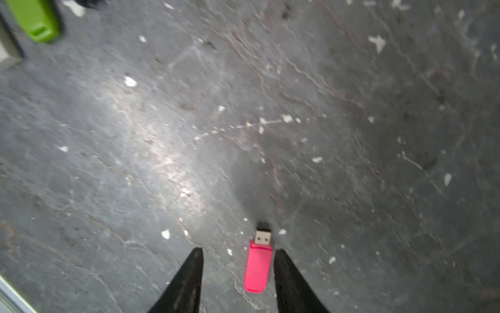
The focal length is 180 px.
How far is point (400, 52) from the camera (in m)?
0.120
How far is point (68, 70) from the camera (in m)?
0.122
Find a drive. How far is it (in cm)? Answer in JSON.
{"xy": [258, 267], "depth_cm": 14.7}
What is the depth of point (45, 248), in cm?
15.2
